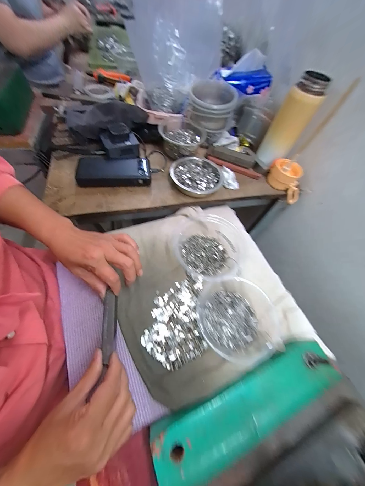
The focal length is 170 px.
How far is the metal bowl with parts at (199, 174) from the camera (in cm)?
41.0
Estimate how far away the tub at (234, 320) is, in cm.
28.8
